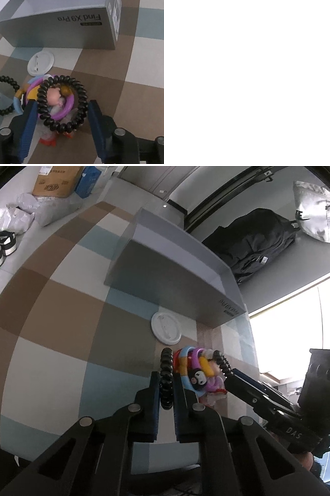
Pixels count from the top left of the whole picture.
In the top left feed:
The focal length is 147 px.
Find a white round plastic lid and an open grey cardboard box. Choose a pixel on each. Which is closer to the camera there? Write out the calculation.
White round plastic lid: at (41, 62), depth ≈ 20.2 cm
Open grey cardboard box: at (66, 19), depth ≈ 15.0 cm
Depths: 15.0 < 20.2
Answer: open grey cardboard box
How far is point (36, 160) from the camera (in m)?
0.129
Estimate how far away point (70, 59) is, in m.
0.186
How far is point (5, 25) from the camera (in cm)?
19.8
